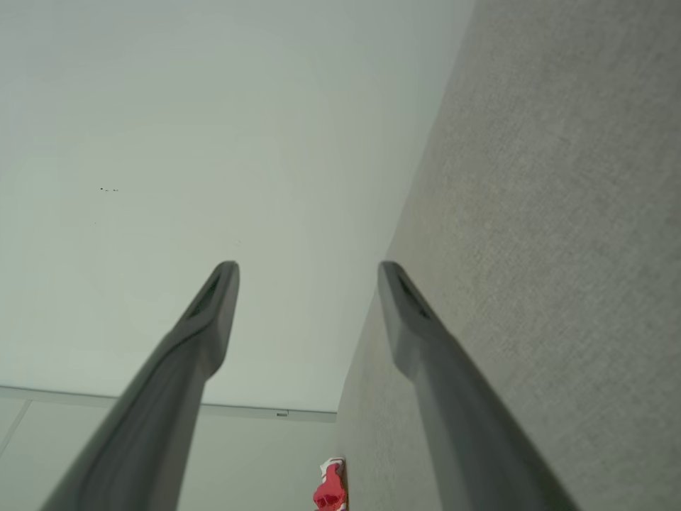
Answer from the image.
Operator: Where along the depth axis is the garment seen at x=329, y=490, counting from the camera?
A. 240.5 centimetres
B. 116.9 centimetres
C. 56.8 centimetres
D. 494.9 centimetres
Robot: C
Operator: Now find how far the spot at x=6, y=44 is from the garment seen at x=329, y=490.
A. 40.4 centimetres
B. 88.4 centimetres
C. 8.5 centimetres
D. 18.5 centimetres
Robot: B
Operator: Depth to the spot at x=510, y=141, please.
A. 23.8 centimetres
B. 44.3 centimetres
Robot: A
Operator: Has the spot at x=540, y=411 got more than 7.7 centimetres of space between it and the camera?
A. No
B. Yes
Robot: B
